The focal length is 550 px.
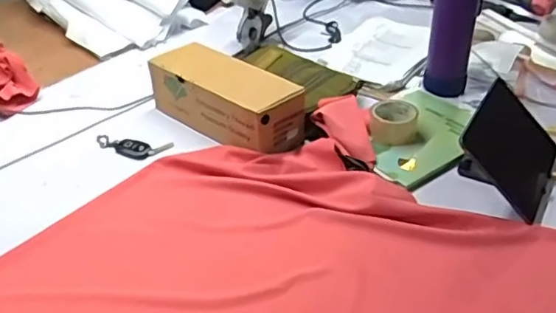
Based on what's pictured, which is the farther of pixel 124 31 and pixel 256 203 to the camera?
pixel 124 31

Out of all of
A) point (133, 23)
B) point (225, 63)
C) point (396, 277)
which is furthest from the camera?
point (133, 23)

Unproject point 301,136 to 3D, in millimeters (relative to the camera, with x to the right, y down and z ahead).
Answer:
(45, -39, 1053)

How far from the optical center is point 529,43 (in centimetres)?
136.5

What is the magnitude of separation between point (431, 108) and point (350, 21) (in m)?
0.560

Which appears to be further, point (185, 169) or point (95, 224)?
point (185, 169)

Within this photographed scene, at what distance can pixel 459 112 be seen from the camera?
1.132 m

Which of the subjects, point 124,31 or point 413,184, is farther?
point 124,31

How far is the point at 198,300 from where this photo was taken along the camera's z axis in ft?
2.518

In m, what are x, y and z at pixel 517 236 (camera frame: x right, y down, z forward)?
(0.367, 0.123, 0.842)

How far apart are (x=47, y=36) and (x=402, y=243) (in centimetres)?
117.6

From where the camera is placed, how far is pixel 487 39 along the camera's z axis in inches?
55.83

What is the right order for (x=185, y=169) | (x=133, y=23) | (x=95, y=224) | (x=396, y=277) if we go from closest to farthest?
(x=396, y=277), (x=95, y=224), (x=185, y=169), (x=133, y=23)

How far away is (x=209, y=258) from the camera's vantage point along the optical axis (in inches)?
32.90

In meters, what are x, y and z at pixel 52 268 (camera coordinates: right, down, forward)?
(-0.334, 0.166, 0.814)

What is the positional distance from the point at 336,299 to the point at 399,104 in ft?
1.541

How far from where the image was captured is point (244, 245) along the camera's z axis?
861 mm

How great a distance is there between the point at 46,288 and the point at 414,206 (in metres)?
0.568

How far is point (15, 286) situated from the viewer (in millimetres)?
787

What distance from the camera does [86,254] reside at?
835mm

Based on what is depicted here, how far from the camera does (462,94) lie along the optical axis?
1.202 metres

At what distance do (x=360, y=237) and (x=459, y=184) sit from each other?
235mm

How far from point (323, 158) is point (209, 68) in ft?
0.966
